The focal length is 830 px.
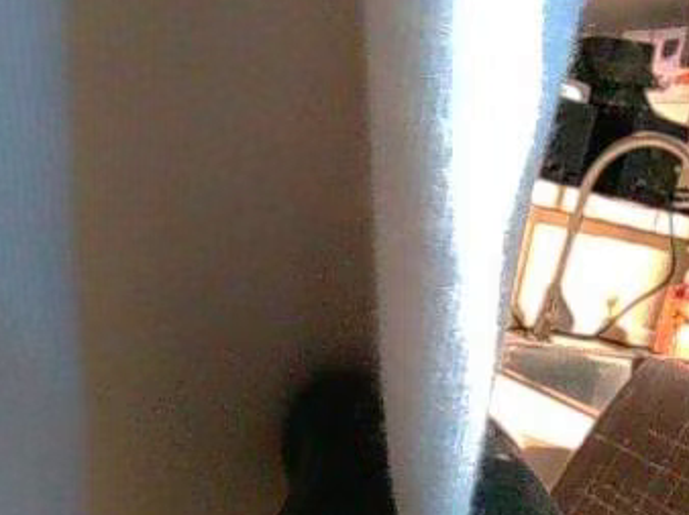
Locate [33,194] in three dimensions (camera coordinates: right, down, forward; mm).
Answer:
(-29, -6, 78)

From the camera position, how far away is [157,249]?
82 millimetres

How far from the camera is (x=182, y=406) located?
0.09m

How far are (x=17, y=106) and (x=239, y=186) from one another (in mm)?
21

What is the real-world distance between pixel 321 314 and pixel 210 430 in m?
0.02

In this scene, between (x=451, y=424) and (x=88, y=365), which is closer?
(x=451, y=424)

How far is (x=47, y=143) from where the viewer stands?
0.08 m

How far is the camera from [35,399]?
0.272 ft

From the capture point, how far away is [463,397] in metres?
0.06

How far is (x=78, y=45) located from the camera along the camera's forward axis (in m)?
0.08

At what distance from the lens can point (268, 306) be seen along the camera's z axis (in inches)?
3.31

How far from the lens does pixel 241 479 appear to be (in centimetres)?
8.8

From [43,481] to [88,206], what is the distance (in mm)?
30

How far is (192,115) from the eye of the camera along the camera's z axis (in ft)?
0.26

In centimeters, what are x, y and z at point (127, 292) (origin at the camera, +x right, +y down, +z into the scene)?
(-2.2, 0.4, 8.2)

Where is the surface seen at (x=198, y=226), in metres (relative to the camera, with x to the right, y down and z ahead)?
(-0.014, -0.003, 0.081)

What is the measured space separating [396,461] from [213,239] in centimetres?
3.4

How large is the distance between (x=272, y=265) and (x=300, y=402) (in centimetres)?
1.5

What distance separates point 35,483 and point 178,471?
15 millimetres
